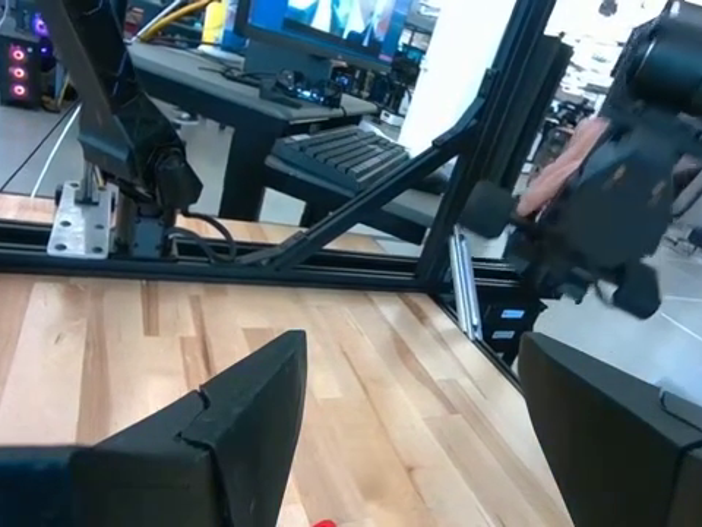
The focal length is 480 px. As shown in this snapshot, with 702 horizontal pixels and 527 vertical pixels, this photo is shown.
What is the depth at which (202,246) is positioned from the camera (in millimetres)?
531

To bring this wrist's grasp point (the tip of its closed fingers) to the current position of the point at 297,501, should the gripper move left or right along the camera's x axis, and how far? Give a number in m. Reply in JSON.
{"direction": "left", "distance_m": 0.050}

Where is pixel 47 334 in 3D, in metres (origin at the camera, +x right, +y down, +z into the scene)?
(-0.241, 0.056, 0.384)

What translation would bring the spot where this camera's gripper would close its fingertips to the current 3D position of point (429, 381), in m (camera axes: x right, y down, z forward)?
(0.064, 0.098, 0.362)

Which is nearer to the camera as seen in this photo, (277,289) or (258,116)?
(277,289)

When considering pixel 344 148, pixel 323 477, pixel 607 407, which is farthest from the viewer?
pixel 344 148

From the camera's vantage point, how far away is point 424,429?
404 millimetres

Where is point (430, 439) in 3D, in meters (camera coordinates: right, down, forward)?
(0.067, 0.149, 0.394)

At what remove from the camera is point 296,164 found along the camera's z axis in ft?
2.570

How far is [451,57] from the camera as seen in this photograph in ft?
10.873

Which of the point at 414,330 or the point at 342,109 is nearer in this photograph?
the point at 414,330

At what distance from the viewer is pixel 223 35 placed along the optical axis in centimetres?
111.0

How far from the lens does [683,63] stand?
0.238m

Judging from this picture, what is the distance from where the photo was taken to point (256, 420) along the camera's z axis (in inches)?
2.88

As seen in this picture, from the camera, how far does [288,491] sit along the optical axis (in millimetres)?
315

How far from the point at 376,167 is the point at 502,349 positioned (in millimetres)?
374

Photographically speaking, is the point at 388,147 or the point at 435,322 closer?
the point at 435,322

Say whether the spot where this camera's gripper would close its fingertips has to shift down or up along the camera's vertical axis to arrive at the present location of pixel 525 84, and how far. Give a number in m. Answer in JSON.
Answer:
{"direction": "up", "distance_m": 0.224}

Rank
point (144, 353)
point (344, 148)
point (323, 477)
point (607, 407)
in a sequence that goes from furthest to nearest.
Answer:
point (344, 148) > point (144, 353) > point (323, 477) > point (607, 407)

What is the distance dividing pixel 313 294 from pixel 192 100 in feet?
1.435

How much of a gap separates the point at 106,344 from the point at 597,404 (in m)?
0.400

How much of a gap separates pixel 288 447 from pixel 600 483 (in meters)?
0.055

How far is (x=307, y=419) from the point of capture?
1.239 feet

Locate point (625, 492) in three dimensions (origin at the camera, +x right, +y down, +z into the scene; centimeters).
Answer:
(4.1, 3.4, 6.7)

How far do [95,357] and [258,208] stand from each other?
0.514m

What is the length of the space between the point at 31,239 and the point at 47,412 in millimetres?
232

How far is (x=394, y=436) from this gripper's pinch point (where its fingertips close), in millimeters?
304
